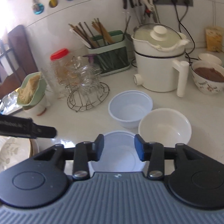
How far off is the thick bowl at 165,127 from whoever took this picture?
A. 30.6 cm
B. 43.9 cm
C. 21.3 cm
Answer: A.
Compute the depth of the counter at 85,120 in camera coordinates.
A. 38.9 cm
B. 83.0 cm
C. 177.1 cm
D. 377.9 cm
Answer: A.
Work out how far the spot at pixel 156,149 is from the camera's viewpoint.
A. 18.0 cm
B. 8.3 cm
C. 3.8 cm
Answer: B.
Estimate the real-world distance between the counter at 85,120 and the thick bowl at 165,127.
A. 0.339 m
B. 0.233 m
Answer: B.
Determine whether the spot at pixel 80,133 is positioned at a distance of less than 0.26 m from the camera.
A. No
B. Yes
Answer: A.
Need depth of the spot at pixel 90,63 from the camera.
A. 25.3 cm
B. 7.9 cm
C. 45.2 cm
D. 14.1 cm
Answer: C.
